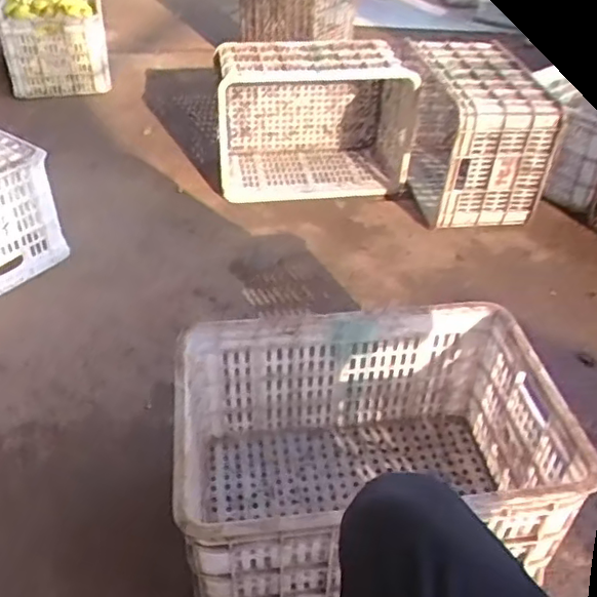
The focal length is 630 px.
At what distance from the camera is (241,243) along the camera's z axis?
5.150ft

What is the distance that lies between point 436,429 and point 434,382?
0.355ft

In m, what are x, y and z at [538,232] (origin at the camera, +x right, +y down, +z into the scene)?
(0.616, -0.170, 1.627)

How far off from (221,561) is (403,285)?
2.862 ft

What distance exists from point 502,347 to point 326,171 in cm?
99.0

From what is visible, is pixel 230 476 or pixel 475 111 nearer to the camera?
pixel 230 476

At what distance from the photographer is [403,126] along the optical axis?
67.76 inches

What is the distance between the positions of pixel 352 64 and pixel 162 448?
1.06 metres

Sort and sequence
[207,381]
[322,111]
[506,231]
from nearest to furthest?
1. [207,381]
2. [506,231]
3. [322,111]

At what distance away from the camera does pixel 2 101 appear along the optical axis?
1962 mm

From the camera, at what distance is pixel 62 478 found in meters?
1.04

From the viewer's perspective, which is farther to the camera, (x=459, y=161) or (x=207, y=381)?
(x=459, y=161)

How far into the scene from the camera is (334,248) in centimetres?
157.4

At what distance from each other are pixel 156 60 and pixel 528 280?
153.7 cm

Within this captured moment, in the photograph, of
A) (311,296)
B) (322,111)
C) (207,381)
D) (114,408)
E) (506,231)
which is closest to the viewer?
(207,381)

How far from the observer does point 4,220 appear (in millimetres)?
1328

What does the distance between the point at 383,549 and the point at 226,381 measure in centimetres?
56.7

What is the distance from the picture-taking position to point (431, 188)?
68.98 inches

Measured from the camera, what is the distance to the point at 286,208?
168.1 centimetres

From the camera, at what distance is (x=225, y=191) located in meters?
1.75

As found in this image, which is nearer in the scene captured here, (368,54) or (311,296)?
(311,296)

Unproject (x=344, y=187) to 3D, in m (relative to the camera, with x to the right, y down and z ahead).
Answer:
(0.128, -0.312, 1.776)

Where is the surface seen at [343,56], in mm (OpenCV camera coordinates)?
(117, -631, 1654)
